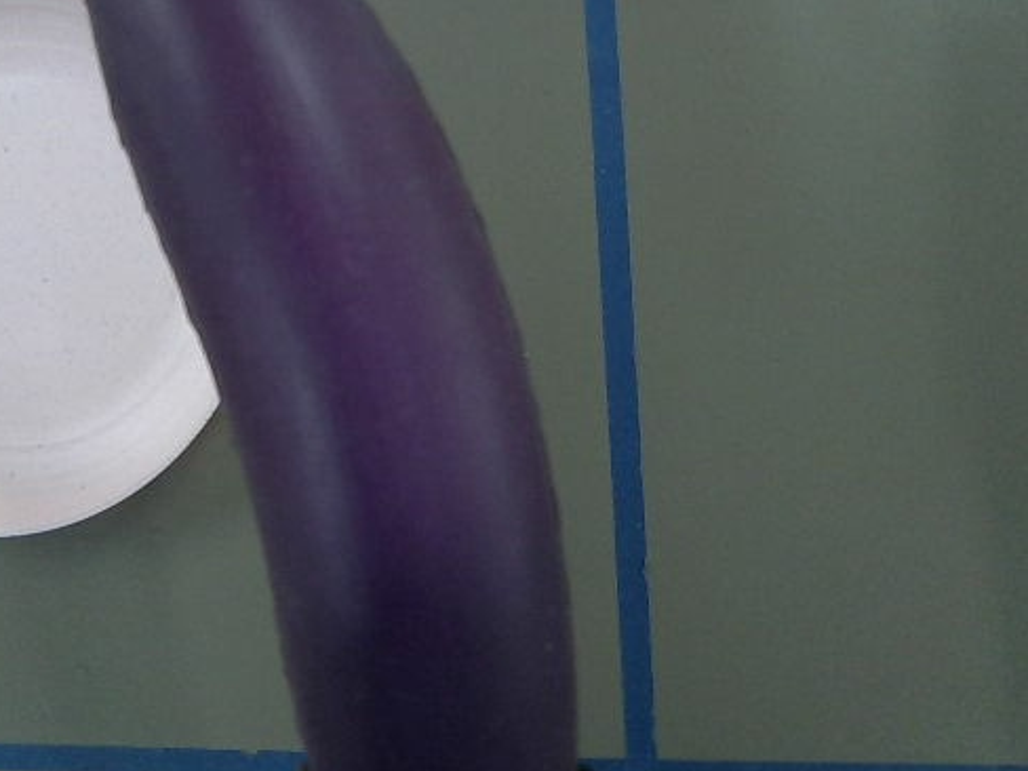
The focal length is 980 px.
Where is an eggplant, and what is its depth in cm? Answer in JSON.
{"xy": [312, 209], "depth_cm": 9.6}
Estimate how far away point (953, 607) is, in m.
0.313
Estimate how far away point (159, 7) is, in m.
0.101
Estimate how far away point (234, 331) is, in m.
0.100
